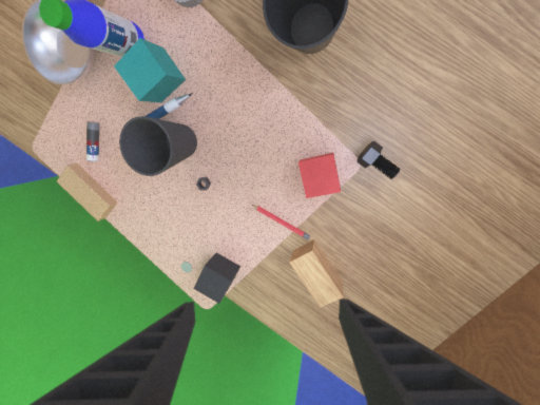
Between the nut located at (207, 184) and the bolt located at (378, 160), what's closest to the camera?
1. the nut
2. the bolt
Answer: 2
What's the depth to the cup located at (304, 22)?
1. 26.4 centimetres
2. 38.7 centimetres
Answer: 2
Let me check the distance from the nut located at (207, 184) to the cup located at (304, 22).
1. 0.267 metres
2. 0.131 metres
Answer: 1
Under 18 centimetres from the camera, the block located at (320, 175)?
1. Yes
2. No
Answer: 2
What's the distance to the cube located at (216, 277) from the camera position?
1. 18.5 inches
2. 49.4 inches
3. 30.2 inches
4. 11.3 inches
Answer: 1
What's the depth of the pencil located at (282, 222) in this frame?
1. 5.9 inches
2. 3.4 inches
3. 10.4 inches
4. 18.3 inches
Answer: 4
